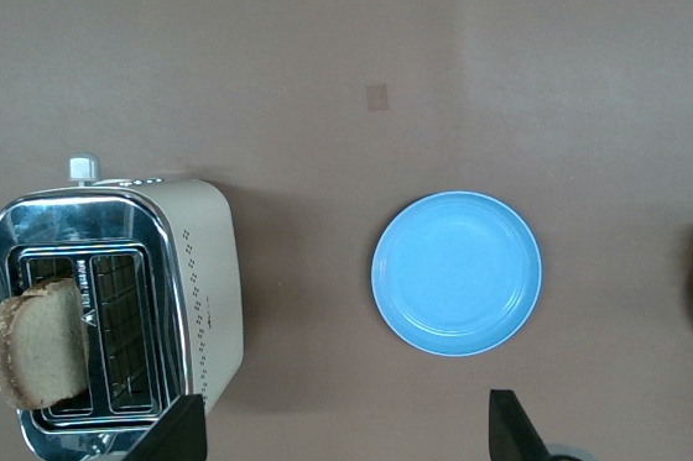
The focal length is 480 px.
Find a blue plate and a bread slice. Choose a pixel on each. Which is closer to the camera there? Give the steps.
Blue plate: at (456, 265), depth ≈ 57.4 cm
Bread slice: at (37, 328), depth ≈ 37.8 cm
Comparison: 37.8 < 57.4
Closer: bread slice
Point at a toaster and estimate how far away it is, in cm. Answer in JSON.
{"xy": [145, 246], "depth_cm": 39.1}
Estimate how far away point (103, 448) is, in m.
0.42
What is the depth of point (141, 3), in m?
0.54
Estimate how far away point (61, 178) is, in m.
0.56
